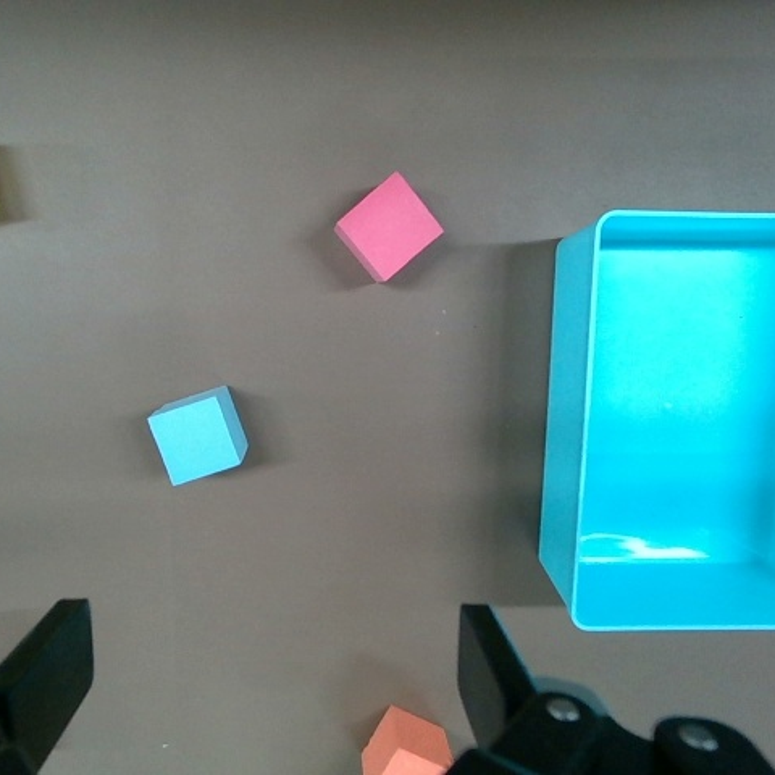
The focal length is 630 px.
**In the picture, would the table block seen at (391, 225) be moved right or left to get to the sky-blue block seen at (197, 428)?
A: right
B: left**
B: left

**quick one: in the image, would the table block seen at (391, 225) go down or up to get to the sky-blue block seen at (197, 428)?
A: up
B: down**
B: down

